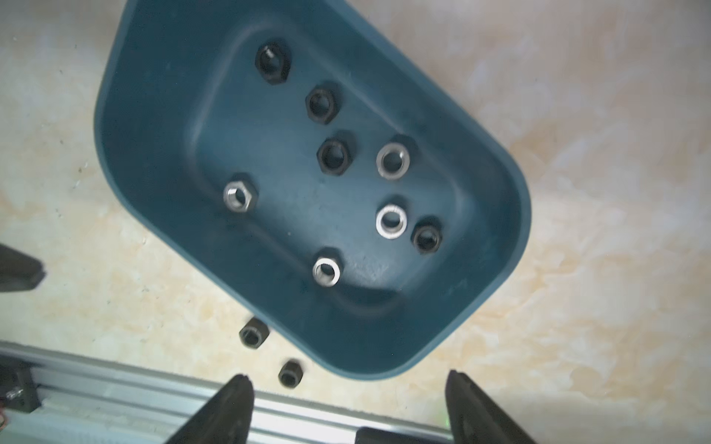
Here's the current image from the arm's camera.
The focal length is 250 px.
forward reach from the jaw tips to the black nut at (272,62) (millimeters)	153
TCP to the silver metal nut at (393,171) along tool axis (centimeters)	13
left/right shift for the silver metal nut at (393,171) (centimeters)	right: 3
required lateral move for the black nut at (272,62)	left
